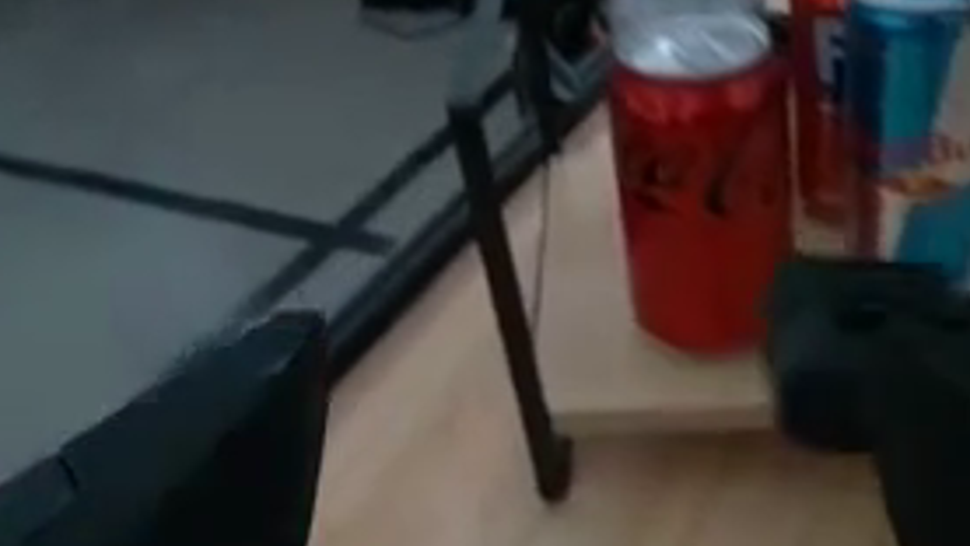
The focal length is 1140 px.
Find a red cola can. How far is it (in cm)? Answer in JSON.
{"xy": [698, 89], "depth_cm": 38.8}
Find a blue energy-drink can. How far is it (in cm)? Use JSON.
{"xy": [926, 5], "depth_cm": 38.6}
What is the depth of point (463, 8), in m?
3.280
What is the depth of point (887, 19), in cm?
39.2
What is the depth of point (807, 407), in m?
0.182
